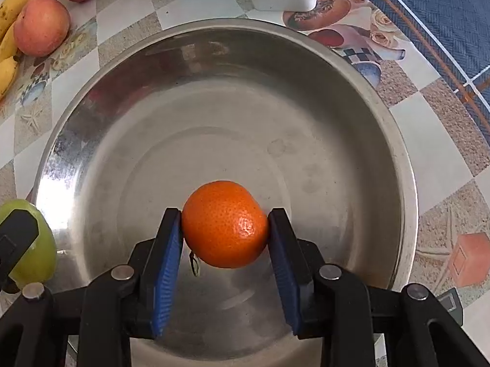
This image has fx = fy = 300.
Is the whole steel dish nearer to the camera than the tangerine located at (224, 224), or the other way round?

the tangerine

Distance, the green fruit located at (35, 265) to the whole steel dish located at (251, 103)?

16.2 cm

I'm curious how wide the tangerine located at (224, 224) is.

3.1 cm

